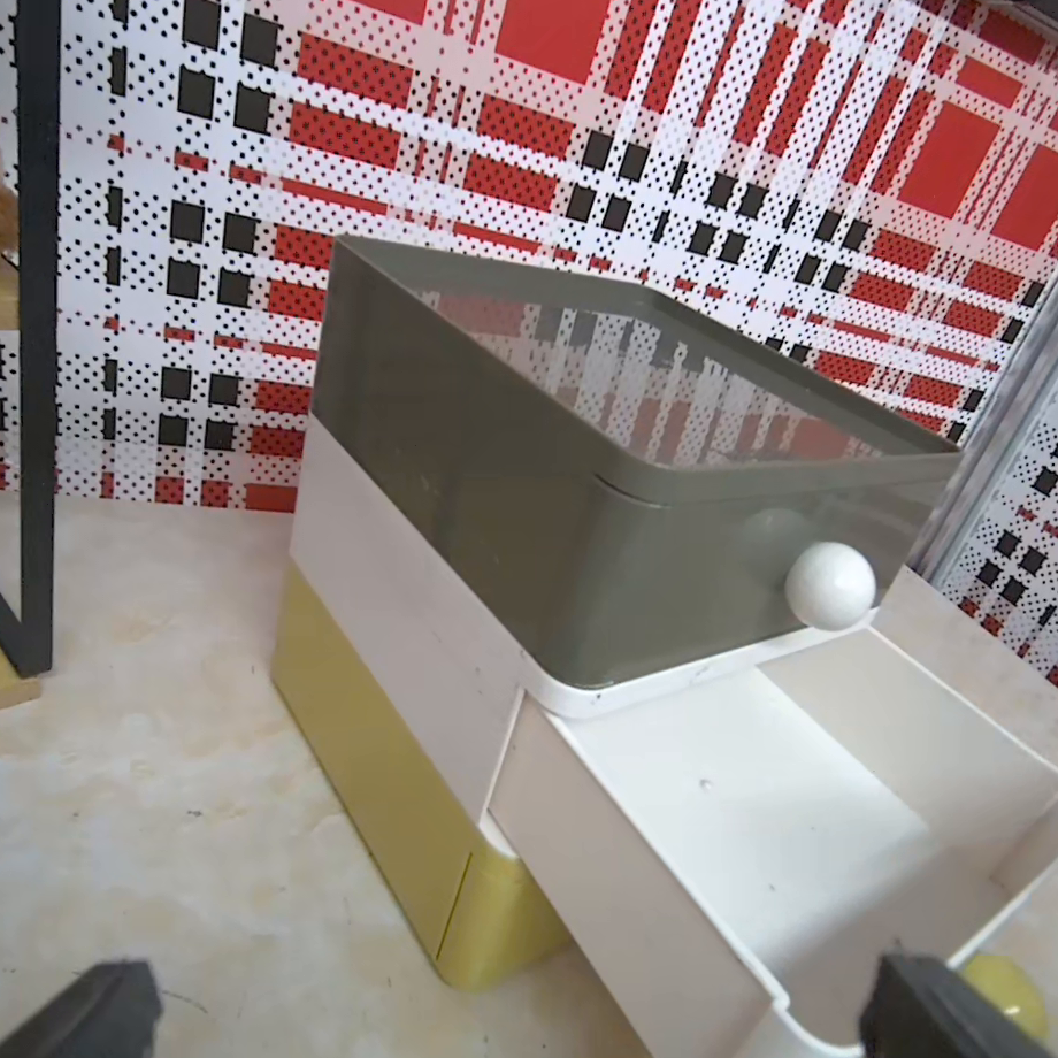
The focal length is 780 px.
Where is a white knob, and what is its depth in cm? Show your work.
Location: (832, 576)
Opposite edges: (784, 585), (875, 585)
Apparent size = 875 - 784 = 91 px
True size ≈ 2.9 cm
Distance from the camera = focal length × true size / apparent size = 780 × 2.9 / 91 = 24.9 cm
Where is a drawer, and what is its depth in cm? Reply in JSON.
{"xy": [754, 830], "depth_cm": 30.3}
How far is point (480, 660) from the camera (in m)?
0.262
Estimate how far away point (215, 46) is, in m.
0.434
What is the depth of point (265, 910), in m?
0.309
